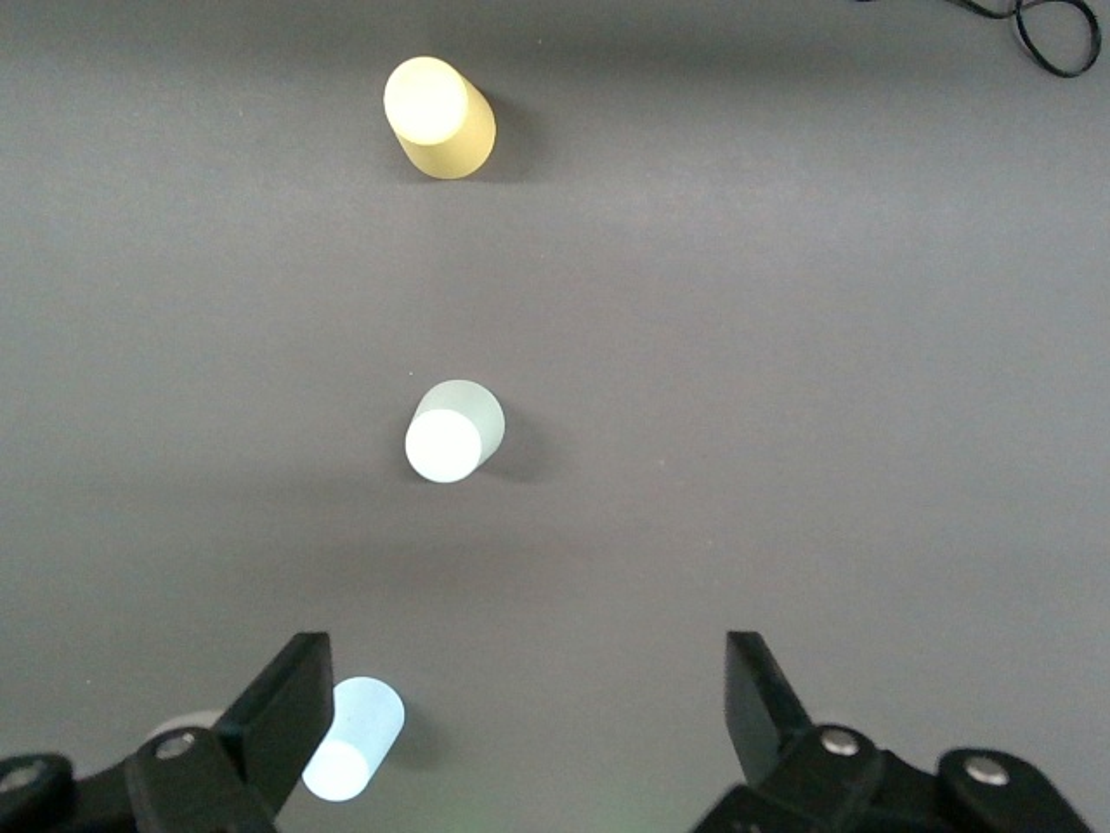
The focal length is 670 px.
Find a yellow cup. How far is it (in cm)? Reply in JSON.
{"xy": [437, 117], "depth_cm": 45.2}
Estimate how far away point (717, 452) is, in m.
0.585
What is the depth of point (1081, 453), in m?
0.580
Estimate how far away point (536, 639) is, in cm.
62.3
